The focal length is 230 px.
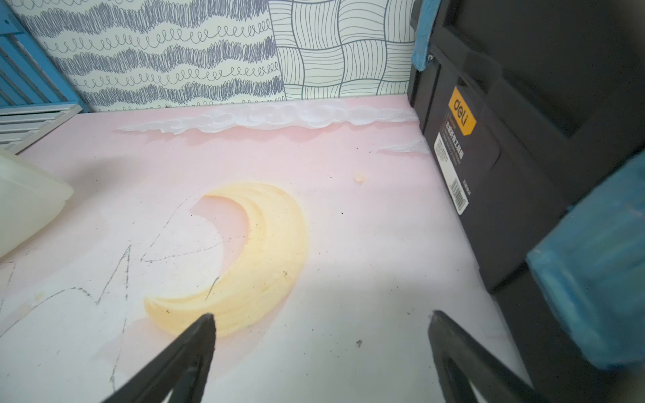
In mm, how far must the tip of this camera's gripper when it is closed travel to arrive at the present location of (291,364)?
77

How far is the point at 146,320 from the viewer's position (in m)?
0.173

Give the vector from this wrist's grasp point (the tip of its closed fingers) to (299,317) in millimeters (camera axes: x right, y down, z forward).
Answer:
(-15, 32, 72)

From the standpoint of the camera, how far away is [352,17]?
0.332m

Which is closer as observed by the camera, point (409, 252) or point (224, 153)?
point (409, 252)

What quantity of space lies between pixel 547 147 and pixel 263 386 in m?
0.198

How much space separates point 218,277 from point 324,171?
0.149 meters

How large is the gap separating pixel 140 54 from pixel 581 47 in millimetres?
526

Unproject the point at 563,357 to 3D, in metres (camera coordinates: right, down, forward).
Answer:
(0.113, 0.070, 0.104)

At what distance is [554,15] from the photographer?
10.9 centimetres

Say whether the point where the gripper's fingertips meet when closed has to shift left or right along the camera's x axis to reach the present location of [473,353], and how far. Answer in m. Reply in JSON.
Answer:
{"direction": "right", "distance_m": 0.047}

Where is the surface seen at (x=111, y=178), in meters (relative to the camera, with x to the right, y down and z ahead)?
(-0.258, -0.021, 0.280)

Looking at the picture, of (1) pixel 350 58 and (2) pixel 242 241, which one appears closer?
(2) pixel 242 241

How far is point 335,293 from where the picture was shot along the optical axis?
0.576 feet

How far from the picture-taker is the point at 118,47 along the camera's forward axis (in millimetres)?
372

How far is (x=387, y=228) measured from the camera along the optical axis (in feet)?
0.684

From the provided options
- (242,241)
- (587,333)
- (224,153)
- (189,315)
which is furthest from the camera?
(224,153)

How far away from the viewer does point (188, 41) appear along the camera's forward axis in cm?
36.2

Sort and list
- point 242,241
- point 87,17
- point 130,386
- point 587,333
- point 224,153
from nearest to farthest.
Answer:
1. point 130,386
2. point 587,333
3. point 242,241
4. point 224,153
5. point 87,17

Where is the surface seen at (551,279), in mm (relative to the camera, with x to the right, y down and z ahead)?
(102, 34, 99)

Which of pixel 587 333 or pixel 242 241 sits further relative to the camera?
pixel 242 241

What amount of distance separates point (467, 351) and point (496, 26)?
0.603ft

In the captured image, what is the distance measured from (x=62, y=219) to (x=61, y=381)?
16.1 cm

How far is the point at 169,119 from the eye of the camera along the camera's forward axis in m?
0.378

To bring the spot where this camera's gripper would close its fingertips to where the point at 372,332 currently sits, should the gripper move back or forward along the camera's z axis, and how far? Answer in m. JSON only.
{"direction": "forward", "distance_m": 0.061}

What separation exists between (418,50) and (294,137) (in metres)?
0.178

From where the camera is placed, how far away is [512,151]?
12.9cm
